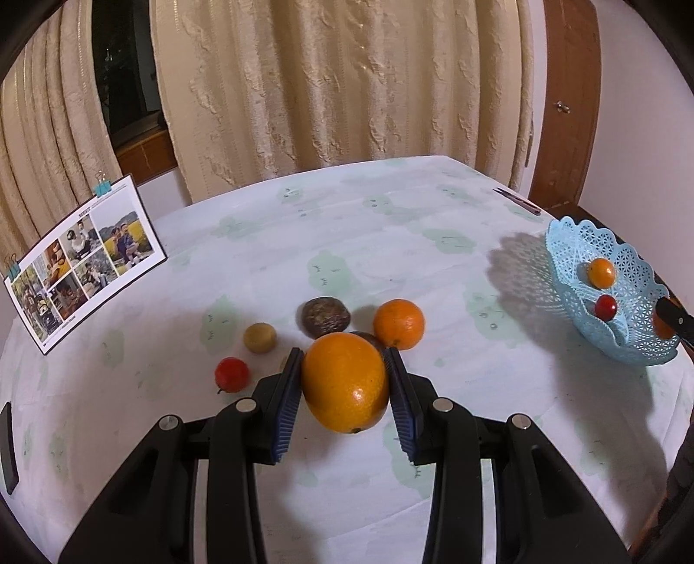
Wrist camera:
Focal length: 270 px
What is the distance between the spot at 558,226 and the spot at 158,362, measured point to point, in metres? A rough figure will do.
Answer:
0.45 m
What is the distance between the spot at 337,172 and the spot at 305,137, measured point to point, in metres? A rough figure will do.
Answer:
0.23 m
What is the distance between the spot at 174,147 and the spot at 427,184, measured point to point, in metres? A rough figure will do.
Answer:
0.52 m
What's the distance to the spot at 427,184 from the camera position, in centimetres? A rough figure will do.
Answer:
42 cm
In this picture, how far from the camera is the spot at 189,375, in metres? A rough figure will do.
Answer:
0.20 m
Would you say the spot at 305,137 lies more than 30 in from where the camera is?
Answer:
no
